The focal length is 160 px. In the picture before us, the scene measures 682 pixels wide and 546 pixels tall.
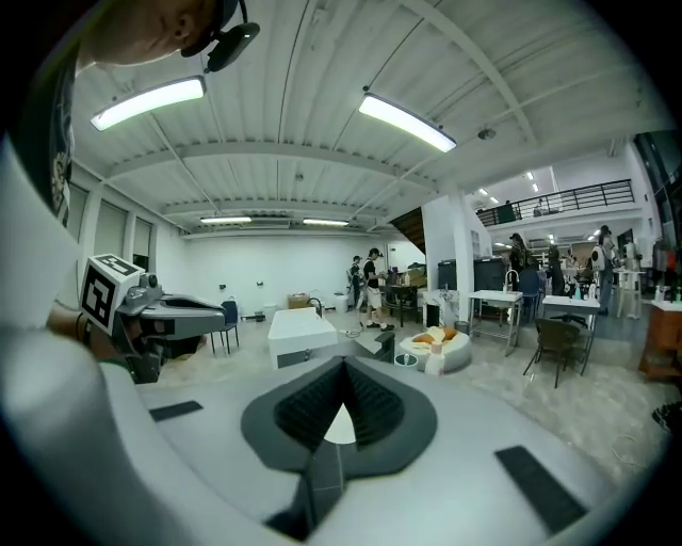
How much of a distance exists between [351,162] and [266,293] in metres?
4.076

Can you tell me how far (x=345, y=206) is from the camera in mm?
3793

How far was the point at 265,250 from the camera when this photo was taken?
4.542m

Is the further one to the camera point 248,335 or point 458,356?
point 248,335

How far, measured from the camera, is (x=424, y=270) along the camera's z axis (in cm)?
447.3

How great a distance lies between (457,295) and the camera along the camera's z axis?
2.423 metres

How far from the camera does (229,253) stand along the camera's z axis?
13.693ft

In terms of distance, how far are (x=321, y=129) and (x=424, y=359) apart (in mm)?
2939

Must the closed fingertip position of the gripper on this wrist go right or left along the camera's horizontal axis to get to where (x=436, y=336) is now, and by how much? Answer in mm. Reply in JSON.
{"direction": "right", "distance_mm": 1212}

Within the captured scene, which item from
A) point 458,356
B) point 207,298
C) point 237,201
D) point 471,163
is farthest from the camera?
point 207,298

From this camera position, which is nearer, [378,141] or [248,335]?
[378,141]

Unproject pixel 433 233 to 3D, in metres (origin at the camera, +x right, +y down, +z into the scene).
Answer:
(2.017, -0.994, 3.305)

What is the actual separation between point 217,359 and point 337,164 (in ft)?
11.253

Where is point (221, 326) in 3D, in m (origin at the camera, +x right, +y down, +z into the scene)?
(-0.152, 0.062, 0.167)

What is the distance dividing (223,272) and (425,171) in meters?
5.562

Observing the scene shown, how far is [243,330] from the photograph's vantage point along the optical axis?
11.212 feet

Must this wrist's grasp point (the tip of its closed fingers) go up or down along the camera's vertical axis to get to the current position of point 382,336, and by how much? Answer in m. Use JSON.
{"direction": "down", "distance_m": 0.181}

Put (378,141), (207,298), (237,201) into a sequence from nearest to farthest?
1. (378,141)
2. (237,201)
3. (207,298)

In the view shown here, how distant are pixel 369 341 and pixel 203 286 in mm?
4821

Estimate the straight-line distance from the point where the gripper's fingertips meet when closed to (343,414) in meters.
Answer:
0.511

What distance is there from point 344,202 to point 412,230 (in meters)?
2.287

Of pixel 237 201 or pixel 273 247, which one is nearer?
pixel 237 201

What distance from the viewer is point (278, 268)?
4.665m

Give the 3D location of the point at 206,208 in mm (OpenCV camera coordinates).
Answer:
(-2938, -1465, 2672)

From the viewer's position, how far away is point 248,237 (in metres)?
4.371

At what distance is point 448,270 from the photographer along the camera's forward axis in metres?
2.888

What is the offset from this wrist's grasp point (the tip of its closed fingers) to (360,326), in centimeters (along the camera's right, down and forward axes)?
(40.3, 111.7, 356.9)
